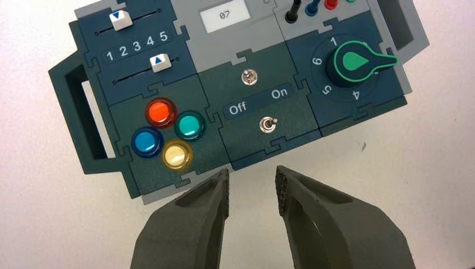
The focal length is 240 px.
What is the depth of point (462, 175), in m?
0.346
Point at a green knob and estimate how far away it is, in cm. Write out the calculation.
Location: (355, 61)
Edge pixels: (349, 41), (368, 78)
Size in pixels = √((368 − 349)² + (78 − 41)²) = 42 px
Actual size ≈ 4.1 cm
Distance from the camera = focal length × actual size ÷ size in pixels = 240 × 4.1 ÷ 42 = 23.4 cm
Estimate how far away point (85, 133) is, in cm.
26.8
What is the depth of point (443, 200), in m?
0.344
